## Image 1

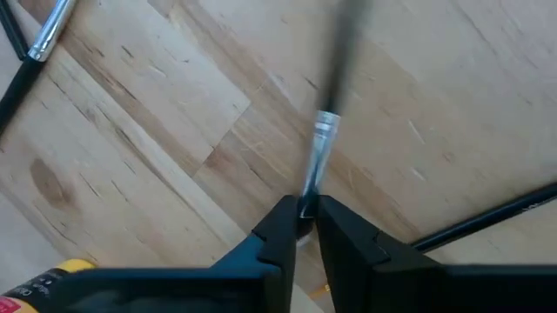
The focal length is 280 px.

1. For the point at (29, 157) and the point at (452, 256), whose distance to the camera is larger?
point at (29, 157)
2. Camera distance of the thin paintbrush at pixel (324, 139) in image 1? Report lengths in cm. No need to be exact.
10
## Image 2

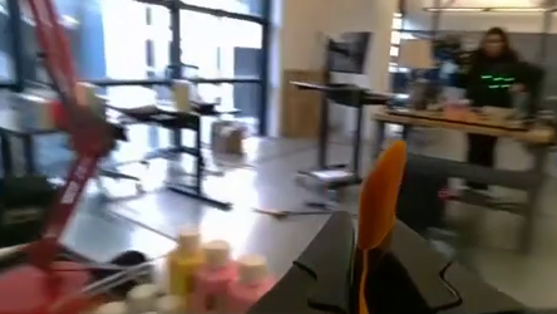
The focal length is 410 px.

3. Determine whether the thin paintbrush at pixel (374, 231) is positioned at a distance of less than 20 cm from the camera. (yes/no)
Yes.
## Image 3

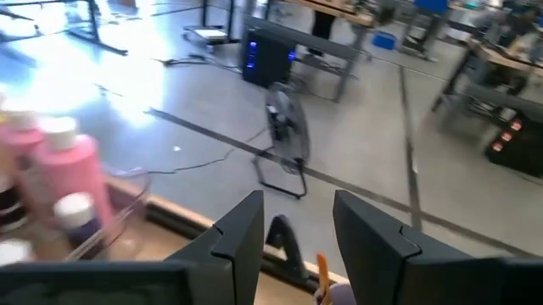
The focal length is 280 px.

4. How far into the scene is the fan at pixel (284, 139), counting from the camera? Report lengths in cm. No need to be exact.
161
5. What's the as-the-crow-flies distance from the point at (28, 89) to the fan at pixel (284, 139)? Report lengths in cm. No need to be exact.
193
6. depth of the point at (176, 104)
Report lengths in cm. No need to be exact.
224
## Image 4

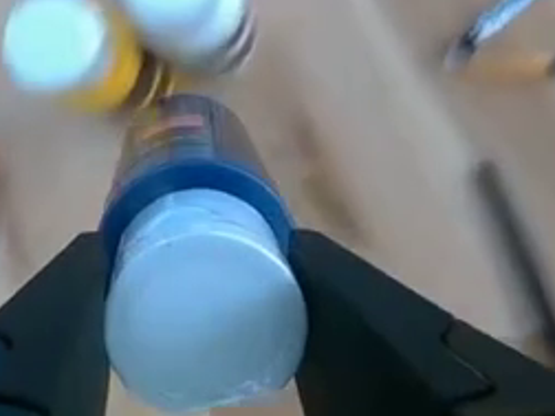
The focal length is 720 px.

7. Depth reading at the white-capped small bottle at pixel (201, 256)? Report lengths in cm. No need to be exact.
8
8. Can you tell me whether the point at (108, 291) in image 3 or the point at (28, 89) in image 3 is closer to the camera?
point at (108, 291) in image 3
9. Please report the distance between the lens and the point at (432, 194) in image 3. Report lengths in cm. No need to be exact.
204
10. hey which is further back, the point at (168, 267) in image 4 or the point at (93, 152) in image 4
point at (93, 152) in image 4
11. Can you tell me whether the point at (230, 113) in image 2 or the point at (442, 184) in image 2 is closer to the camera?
point at (442, 184) in image 2
